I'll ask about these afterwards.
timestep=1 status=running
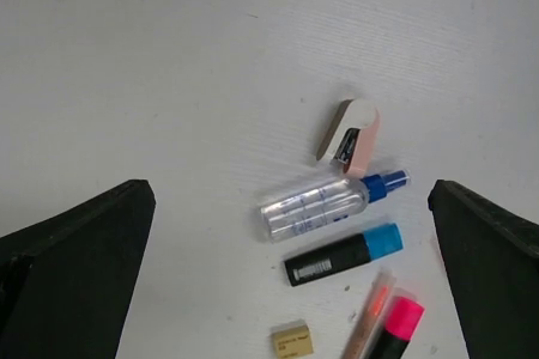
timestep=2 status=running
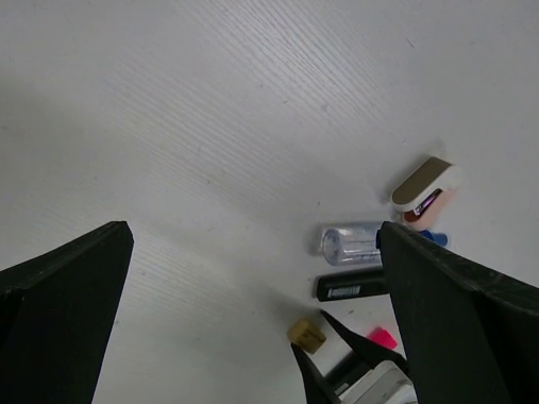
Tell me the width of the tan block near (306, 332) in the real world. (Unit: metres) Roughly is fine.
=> 0.03 meters
